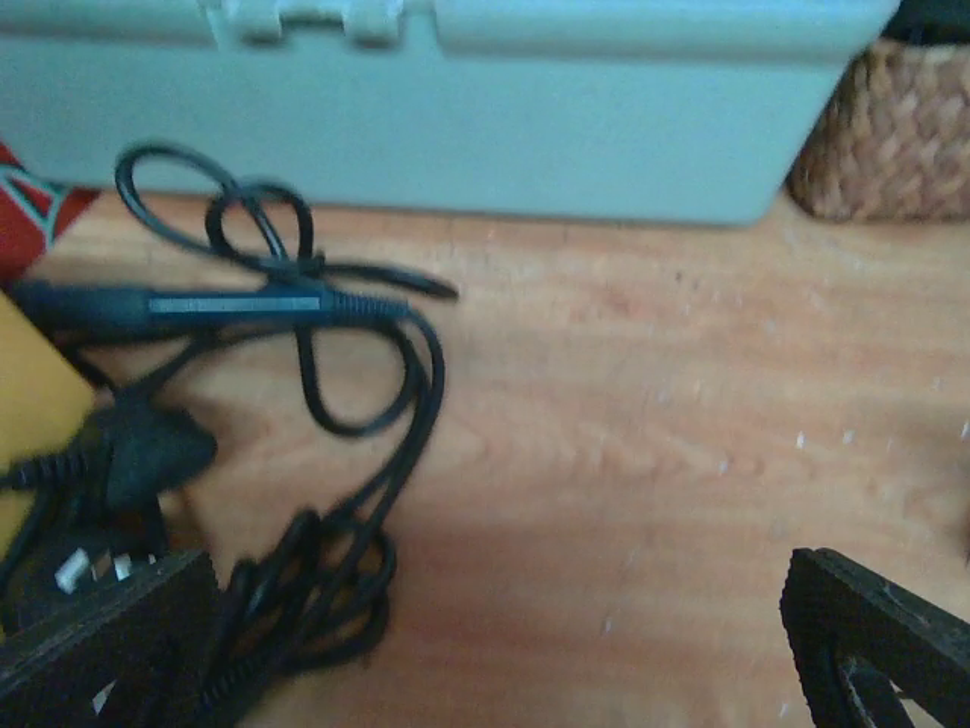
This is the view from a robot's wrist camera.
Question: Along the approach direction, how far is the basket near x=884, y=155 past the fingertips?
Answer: Looking down the gripper's axis, the fingertips are behind the basket near x=884, y=155 by 217 millimetres.

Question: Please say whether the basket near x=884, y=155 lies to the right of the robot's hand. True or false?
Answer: true

